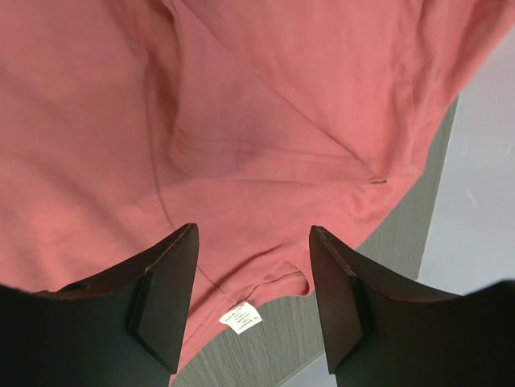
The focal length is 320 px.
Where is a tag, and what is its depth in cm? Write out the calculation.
Position in the image: (244, 316)
Edges: (229, 326), (255, 308)
Apparent size = √((255 − 229)² + (326 − 308)²) = 32 px
True size ≈ 2.6 cm
Depth = focal length × true size / apparent size = 320 × 2.6 / 32 = 26.0 cm
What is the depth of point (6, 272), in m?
0.16
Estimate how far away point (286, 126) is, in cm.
21.5
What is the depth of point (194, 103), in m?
0.17
